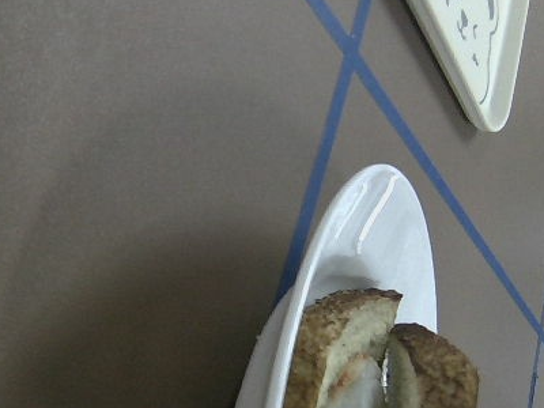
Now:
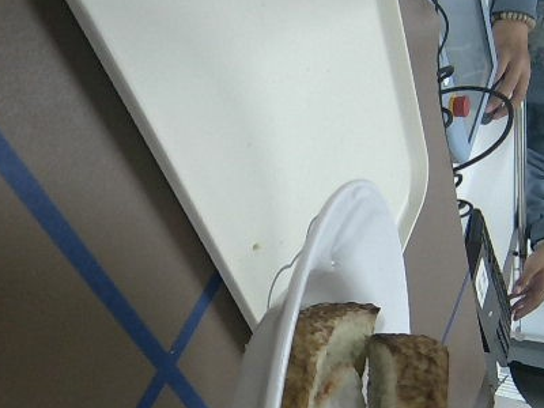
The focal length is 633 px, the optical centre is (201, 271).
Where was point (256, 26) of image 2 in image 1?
out of view
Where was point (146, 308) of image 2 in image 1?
out of view
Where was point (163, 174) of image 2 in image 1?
out of view
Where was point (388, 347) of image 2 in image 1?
moved
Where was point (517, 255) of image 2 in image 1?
out of view
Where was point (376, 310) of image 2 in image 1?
moved
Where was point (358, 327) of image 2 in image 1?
moved
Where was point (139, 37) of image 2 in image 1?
out of view
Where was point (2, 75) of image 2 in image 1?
out of view
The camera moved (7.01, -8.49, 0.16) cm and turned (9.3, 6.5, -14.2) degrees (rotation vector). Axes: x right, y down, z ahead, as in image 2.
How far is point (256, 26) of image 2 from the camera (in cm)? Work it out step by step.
Same point in image 1: out of view, so can't triangulate
Estimated depth ~ 34.3 cm
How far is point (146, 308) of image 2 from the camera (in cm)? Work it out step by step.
Same point in image 1: out of view, so can't triangulate
Estimated depth ~ 29.8 cm
